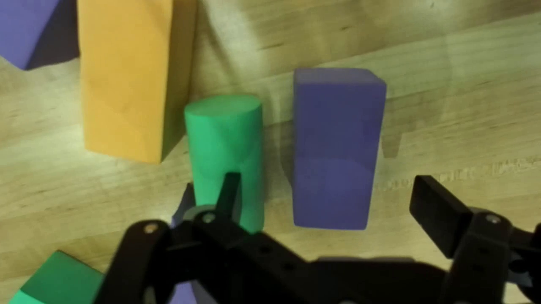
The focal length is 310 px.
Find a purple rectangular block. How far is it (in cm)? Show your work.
Location: (335, 152)
Endpoints: (293, 148), (377, 149)
Size in the image = √((377 − 293)² + (149 − 148)²) = 84 px
Real size ≈ 3.6 cm
Depth = focal length × real size ÷ size in the image = 310 × 3.6 ÷ 84 = 13.3 cm
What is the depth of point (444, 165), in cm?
18.1
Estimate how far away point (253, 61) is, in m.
0.162
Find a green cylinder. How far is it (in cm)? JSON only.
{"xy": [226, 147], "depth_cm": 14.2}
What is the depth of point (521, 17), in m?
0.149
